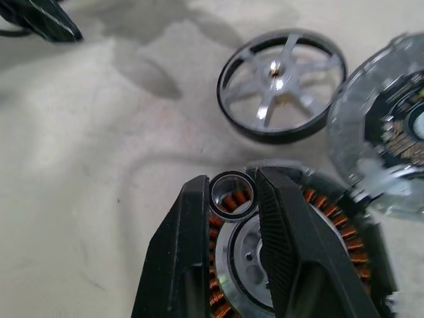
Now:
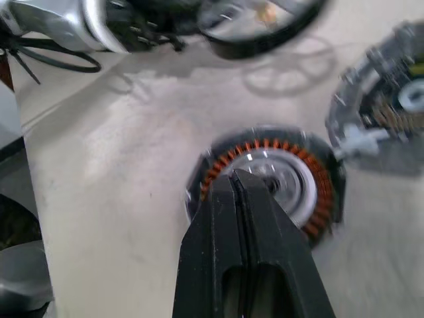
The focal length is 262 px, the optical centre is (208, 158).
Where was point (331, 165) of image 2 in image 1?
moved
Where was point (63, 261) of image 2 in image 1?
out of view
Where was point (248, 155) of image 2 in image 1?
hidden
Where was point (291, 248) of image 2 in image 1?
on the gripper
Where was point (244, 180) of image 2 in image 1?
on the gripper
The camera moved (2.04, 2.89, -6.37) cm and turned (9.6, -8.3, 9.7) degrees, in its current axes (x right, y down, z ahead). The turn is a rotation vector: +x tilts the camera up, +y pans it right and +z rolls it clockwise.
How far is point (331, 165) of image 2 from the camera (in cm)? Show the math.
Match in image 1: it moved, so can't triangulate
Depth by eye ~ 12.5 cm
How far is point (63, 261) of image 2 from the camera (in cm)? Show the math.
Match in image 1: out of view, so can't triangulate
Depth by eye ~ 17.9 cm
